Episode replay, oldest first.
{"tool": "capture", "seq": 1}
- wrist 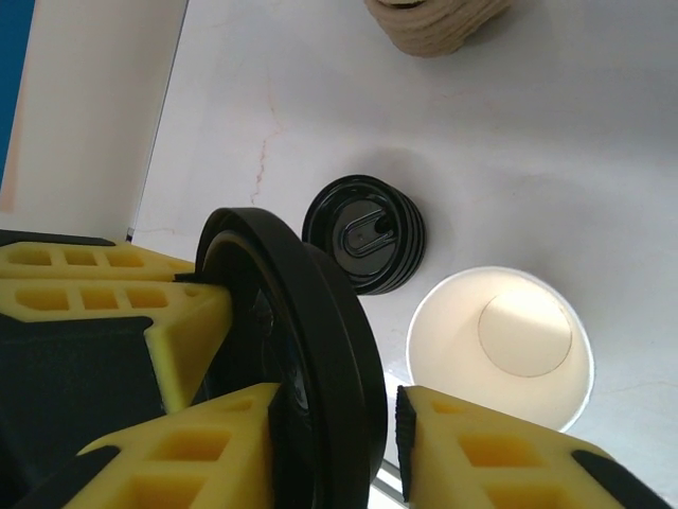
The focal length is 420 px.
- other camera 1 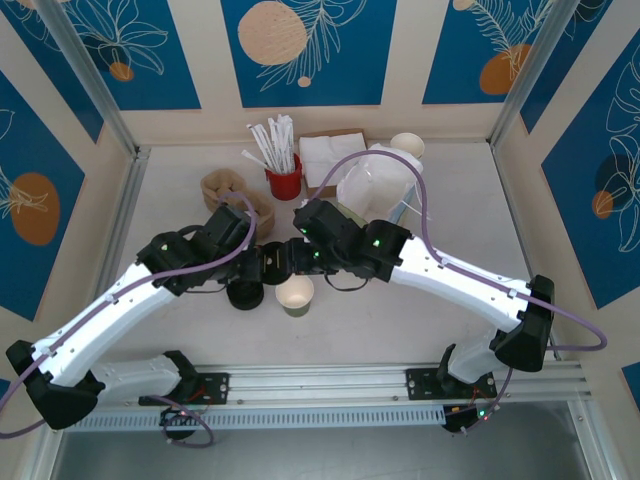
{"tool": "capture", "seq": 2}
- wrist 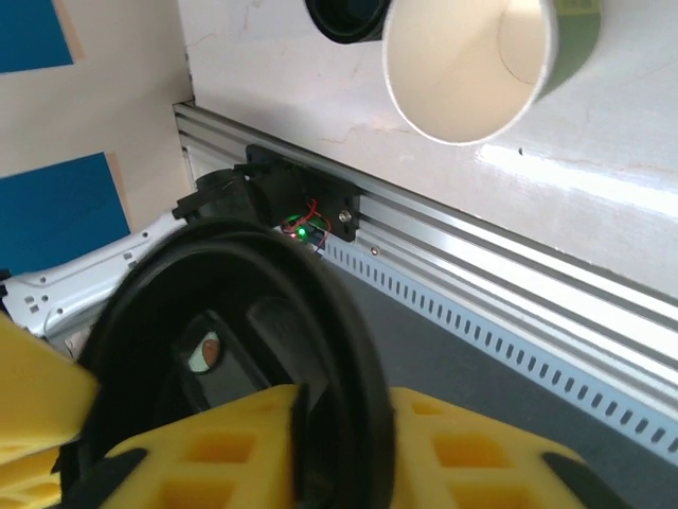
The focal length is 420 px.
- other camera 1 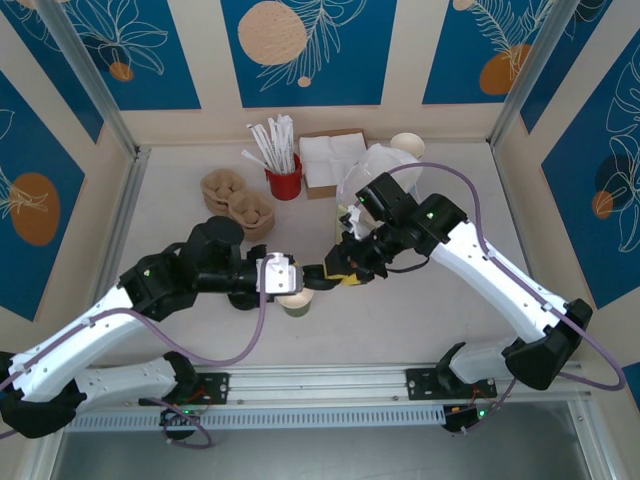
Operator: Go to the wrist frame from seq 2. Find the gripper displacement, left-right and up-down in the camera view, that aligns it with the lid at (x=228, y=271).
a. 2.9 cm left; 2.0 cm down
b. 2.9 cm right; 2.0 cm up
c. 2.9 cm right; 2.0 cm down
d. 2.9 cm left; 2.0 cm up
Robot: d
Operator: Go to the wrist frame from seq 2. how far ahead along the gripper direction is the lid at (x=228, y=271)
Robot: 2.5 cm
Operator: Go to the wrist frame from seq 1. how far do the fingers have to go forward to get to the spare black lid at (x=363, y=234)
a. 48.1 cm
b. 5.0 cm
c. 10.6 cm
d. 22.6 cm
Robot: d
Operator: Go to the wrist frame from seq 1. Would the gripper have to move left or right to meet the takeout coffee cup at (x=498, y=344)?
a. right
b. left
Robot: a
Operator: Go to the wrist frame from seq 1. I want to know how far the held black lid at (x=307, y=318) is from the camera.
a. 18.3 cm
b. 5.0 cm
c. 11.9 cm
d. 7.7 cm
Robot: d
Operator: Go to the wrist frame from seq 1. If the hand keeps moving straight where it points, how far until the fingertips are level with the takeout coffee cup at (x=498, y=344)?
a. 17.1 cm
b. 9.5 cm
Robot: a
